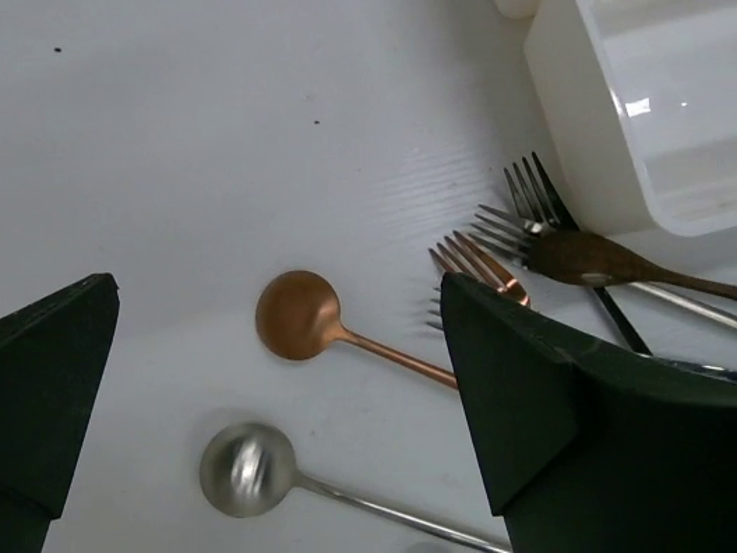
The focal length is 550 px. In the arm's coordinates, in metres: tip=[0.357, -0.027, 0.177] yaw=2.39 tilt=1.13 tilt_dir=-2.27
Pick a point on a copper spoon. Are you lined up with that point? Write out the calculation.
Copper spoon: pixel (299, 307)
Spot straight below the gripper: (313, 320)
Offset right in the image ≈ -0.008 m
Offset up in the image ≈ 0.007 m
Image right, in the arm's axes = (cos(yaw), sin(yaw)) = (cos(2.39), sin(2.39)) = (-0.731, 0.683)
Image up, in the arm's axes = (-sin(yaw), cos(yaw)) = (-0.683, -0.731)
Move = offset right · image right + offset up · image up = -0.008 · (-0.731, 0.683) + 0.007 · (-0.683, -0.731) = (0.001, -0.011) m
Goal = tip + move = (0.357, -0.027) + (0.001, -0.011) = (0.358, -0.038) m
Distance to move = √(0.001² + (-0.011)²) = 0.011 m
Lined up (within 0.02 m)? 0.011 < 0.02, so yes
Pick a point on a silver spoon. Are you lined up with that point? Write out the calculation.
Silver spoon: pixel (246, 468)
Spot straight below the gripper: (313, 320)
Offset right in the image ≈ -0.035 m
Offset up in the image ≈ -0.074 m
Image right, in the arm's axes = (cos(yaw), sin(yaw)) = (cos(2.39), sin(2.39)) = (-0.731, 0.683)
Image up, in the arm's axes = (-sin(yaw), cos(yaw)) = (-0.683, -0.731)
Move = offset right · image right + offset up · image up = -0.035 · (-0.731, 0.683) + (-0.074) · (-0.683, -0.731) = (0.076, 0.030) m
Goal = tip + move = (0.357, -0.027) + (0.076, 0.030) = (0.433, 0.003) m
Distance to move = √(0.076² + 0.030²) = 0.082 m
Lined up (within 0.02 m)? 0.082 ≥ 0.02, so no
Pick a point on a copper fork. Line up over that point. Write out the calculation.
Copper fork: pixel (457, 256)
Spot straight below the gripper: (313, 320)
Offset right in the image ≈ 0.079 m
Offset up in the image ≈ 0.034 m
Image right, in the arm's axes = (cos(yaw), sin(yaw)) = (cos(2.39), sin(2.39)) = (-0.731, 0.683)
Image up, in the arm's axes = (-sin(yaw), cos(yaw)) = (-0.683, -0.731)
Move = offset right · image right + offset up · image up = 0.079 · (-0.731, 0.683) + 0.034 · (-0.683, -0.731) = (-0.081, 0.029) m
Goal = tip + move = (0.357, -0.027) + (-0.081, 0.029) = (0.276, 0.002) m
Distance to move = √((-0.081)² + 0.029²) = 0.086 m
Lined up before moving (within 0.02 m)? 0.086 ≥ 0.02, so no
